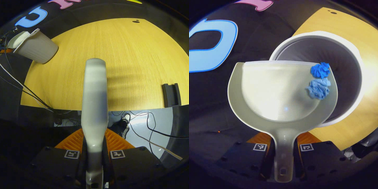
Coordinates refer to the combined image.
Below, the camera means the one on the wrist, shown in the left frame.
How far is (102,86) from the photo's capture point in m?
0.104

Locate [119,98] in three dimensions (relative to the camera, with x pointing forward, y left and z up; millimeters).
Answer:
(232, -72, -13)

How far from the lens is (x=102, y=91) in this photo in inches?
4.02

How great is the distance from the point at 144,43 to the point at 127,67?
0.162 meters

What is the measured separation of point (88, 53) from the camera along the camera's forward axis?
31.9cm

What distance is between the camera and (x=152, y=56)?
8.42 inches

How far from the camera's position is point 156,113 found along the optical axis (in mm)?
828

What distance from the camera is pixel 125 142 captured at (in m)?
0.085

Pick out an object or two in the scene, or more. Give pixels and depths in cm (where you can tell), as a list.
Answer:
- dustpan (19,40)
- garbage bin (36,48): 31.1 cm
- small broom (94,99): 9.8 cm

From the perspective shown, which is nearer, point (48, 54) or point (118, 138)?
point (118, 138)

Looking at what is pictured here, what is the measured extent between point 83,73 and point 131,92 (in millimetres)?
185

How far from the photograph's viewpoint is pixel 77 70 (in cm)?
31.9

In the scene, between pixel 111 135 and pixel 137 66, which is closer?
pixel 111 135

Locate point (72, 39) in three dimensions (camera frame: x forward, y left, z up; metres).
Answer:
(0.407, 0.137, 0.394)

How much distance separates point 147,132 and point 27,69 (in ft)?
5.276

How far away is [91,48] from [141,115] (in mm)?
971

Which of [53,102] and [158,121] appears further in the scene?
[158,121]

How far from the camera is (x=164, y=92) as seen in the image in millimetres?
180
